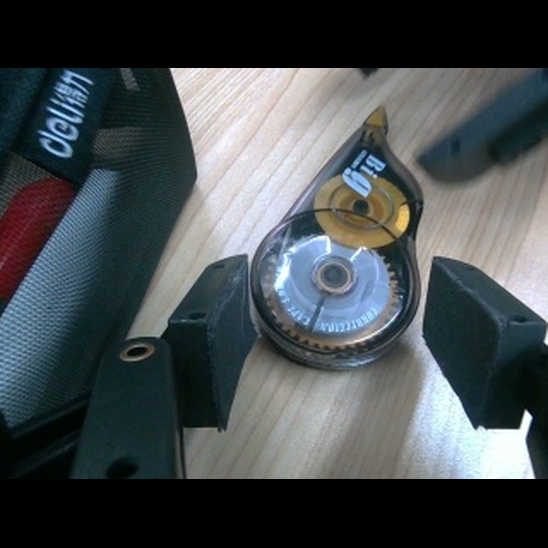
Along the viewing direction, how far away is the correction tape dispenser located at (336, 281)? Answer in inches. 3.5in
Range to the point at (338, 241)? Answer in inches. 3.6in
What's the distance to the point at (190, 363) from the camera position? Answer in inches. 2.7in
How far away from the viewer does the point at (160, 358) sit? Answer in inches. 2.5in
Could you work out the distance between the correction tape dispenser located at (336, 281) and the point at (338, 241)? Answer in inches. 0.4in
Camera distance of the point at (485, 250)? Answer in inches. 4.9in
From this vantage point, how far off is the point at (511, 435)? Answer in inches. 3.8in
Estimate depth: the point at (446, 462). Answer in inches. 3.7in
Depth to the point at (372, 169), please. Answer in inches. 4.0in
